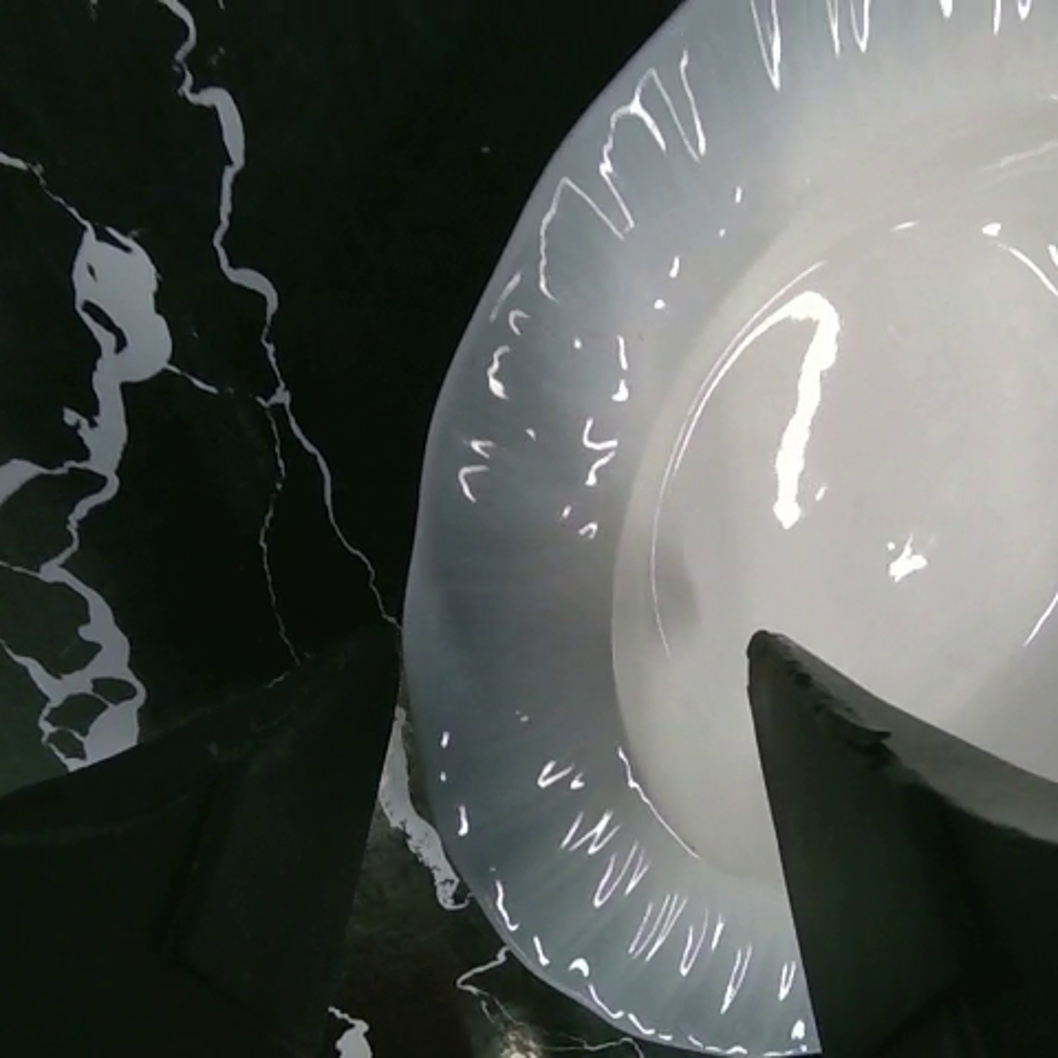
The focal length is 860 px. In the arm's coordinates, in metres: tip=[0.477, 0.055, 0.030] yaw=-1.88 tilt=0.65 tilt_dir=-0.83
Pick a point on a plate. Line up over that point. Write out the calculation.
Plate: at (862, 441)
Where the gripper would land: (569, 648)
Error right in the picture: about 0.057 m
Error up in the picture: about 0.033 m
Picture right, in the arm's axes = (cos(yaw), sin(yaw)) = (cos(-1.88), sin(-1.88)) = (-0.304, -0.953)
Picture up, in the arm's axes = (-sin(yaw), cos(yaw)) = (0.953, -0.304)
Move = error right * picture right + error up * picture up = 0.057 * (-0.304, -0.953) + 0.033 * (0.953, -0.304) = (0.014, -0.064) m
Target = tip + move = (0.477, 0.055) + (0.014, -0.064) = (0.491, -0.009) m
Distance to move = sqrt(0.014^2 + (-0.064)^2) = 0.066 m
Lined up to begin with (within 0.02 m)? 0.066 >= 0.02, so no
